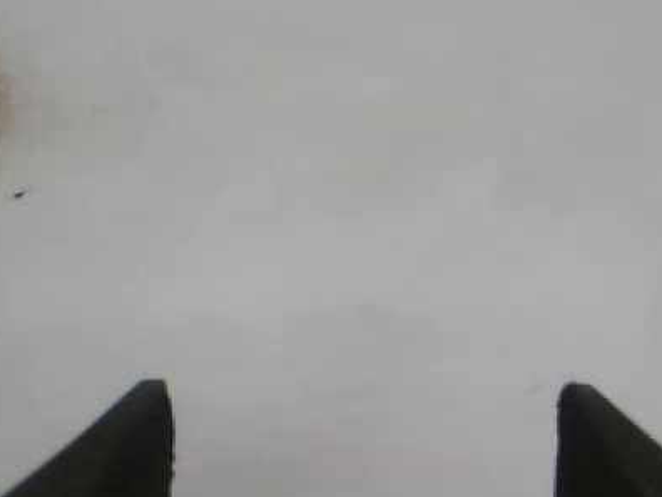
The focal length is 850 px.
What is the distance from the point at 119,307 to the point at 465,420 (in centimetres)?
15.8

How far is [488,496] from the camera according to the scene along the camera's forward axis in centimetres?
31.8

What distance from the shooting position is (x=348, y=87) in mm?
468

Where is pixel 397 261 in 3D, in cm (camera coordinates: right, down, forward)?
(3.0, 0.6, 38.9)

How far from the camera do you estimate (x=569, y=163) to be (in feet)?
1.39

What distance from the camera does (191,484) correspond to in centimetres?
32.8

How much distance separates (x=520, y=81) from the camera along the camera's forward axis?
464mm

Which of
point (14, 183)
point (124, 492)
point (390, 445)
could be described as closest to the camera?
point (124, 492)

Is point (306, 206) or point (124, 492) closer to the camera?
point (124, 492)

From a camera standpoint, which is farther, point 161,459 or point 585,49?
point 585,49

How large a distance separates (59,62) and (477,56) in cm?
23.7

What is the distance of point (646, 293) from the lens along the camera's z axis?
37.0 centimetres

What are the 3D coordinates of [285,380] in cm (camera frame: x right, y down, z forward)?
(-1.9, 5.4, 35.4)

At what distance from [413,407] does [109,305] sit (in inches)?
5.58

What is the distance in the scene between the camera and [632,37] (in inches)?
18.97

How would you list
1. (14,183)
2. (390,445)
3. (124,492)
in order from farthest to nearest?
(14,183) → (390,445) → (124,492)

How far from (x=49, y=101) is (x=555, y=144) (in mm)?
272

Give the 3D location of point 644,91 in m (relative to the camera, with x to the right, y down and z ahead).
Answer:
(0.168, -0.084, 0.452)

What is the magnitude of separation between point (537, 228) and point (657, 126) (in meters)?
0.10

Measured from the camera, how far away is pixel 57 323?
0.38 metres

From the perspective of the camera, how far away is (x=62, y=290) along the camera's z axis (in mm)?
390

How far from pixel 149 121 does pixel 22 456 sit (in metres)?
0.19

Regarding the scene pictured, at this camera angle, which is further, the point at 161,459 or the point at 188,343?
the point at 188,343
